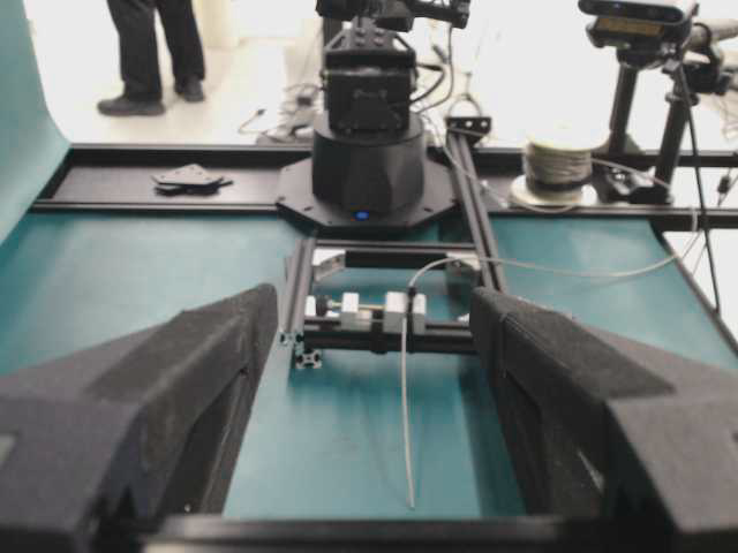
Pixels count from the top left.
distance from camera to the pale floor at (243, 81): 356.9 cm
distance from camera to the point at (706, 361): 59.9 cm
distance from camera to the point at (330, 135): 77.5 cm
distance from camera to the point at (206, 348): 11.4 cm
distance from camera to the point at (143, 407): 9.0 cm
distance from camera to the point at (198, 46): 328.6 cm
